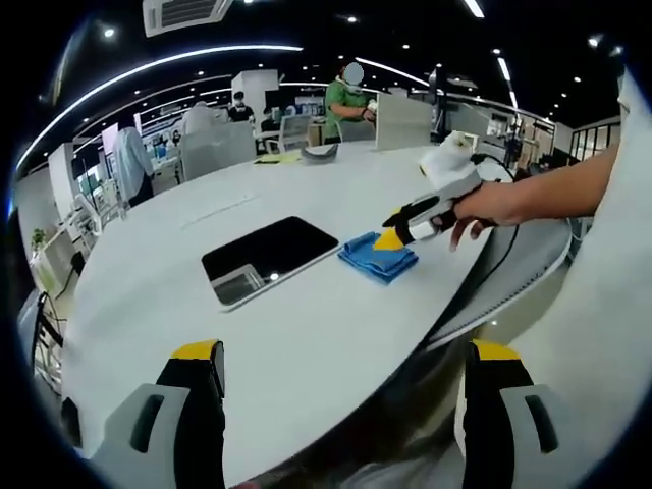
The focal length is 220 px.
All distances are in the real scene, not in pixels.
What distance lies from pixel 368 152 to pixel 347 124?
1.912 ft

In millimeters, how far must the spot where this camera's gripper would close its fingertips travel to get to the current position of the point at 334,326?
143

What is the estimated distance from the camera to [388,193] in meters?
0.612

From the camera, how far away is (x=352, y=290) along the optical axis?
0.308m

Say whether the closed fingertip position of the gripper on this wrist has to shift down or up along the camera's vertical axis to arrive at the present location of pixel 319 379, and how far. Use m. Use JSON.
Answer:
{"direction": "down", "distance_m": 0.089}

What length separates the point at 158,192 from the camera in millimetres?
1849

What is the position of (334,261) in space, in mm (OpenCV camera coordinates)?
(-6, 20, 362)

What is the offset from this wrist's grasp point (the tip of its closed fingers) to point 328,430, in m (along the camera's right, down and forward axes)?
(-0.007, 0.124, 0.029)

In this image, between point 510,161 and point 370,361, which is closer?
point 370,361

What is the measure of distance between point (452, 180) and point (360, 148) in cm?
117.7

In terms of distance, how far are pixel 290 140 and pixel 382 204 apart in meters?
2.572

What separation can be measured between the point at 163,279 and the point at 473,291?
1.861 ft

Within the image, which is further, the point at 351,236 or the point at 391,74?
the point at 391,74

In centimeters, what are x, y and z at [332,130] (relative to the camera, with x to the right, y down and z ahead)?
(-4.8, -97.6, 159.3)

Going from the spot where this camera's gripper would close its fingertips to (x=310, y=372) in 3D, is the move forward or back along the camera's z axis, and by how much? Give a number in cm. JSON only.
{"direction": "forward", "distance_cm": 8.3}

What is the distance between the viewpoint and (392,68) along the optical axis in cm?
427.7

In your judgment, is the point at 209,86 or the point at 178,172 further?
the point at 209,86

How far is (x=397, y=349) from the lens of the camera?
0.745 feet

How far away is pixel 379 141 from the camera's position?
1.133 metres

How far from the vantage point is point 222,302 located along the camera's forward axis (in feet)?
0.919

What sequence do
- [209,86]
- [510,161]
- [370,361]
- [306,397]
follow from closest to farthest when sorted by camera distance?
[306,397] → [370,361] → [510,161] → [209,86]

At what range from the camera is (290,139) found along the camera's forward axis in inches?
102.03

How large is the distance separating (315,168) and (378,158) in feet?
1.186

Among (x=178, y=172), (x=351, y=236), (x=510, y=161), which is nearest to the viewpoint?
(x=351, y=236)

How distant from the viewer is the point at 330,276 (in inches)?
13.13

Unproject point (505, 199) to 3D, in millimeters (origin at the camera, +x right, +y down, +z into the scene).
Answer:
(203, -61, 199)

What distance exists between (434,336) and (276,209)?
0.462 metres
